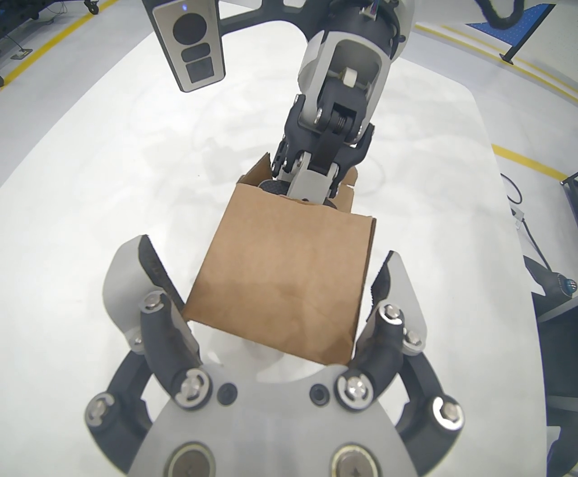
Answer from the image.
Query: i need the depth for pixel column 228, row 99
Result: 280 millimetres.
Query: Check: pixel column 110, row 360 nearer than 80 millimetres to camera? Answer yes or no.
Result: No.
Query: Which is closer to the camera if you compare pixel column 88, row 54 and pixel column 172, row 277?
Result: Pixel column 172, row 277.
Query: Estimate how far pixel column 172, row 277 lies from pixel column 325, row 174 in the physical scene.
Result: 146 millimetres.
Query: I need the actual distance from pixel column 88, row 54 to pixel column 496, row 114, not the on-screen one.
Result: 2879 millimetres.
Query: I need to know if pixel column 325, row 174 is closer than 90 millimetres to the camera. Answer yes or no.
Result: No.
